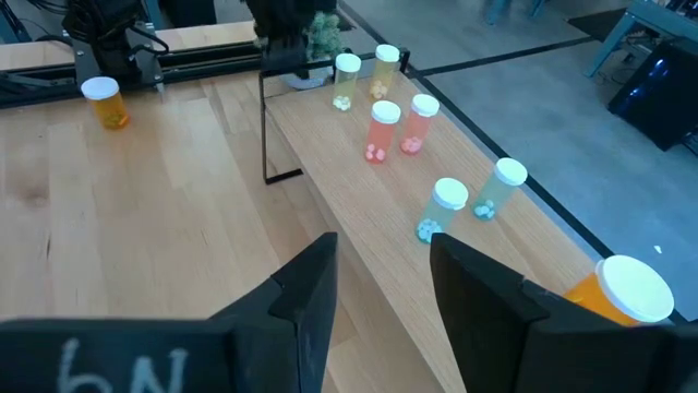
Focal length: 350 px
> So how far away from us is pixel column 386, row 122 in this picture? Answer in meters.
Pixel column 386, row 122 sits about 0.328 m away.
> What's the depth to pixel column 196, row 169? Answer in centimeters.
It's roughly 51.4 cm from the lens.
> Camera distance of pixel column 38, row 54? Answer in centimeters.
The depth is 62.2 cm.
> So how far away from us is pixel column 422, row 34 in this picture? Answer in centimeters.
About 275.7 cm from the camera.
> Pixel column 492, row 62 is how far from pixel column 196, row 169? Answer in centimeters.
Somewhere around 267.7 cm.
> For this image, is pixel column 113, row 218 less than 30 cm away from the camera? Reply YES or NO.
NO
